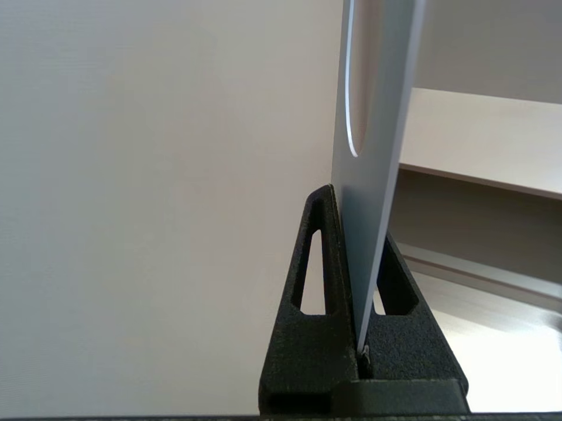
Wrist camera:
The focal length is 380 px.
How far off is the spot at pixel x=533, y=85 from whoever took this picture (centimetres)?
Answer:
112.5
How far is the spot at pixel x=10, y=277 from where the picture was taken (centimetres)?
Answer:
26.6
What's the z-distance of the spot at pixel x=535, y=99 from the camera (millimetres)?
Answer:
1144
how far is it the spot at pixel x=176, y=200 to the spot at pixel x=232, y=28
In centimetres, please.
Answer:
20.4
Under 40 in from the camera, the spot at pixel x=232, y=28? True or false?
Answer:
true
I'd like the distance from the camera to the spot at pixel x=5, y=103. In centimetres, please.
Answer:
24.6
